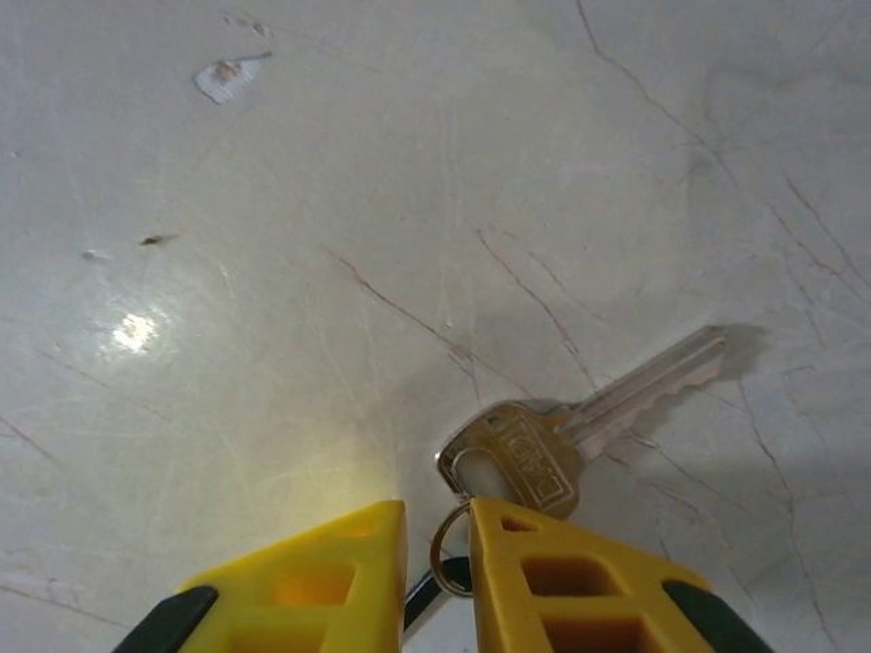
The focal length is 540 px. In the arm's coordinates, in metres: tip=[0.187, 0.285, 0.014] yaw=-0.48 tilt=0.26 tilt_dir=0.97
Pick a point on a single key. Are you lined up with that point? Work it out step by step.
Single key: pixel (545, 442)
Going straight down, the gripper lands at: (437, 518)
Error right in the picture ≈ 0.019 m
Error up in the picture ≈ 0.016 m
Picture right, in the arm's axes = (cos(yaw), sin(yaw)) = (cos(-0.48), sin(-0.48)) = (0.887, -0.462)
Picture up, in the arm's axes = (-sin(yaw), cos(yaw)) = (0.462, 0.887)
Move = error right × picture right + error up × picture up = 0.019 × (0.887, -0.462) + 0.016 × (0.462, 0.887) = (0.024, 0.005) m
Target = tip + move = (0.187, 0.285) + (0.024, 0.005) = (0.211, 0.290) m
Length of the move = √(0.024² + 0.005²) = 0.025 m
Lined up (within 0.02 m)? 0.025 ≥ 0.02, so no
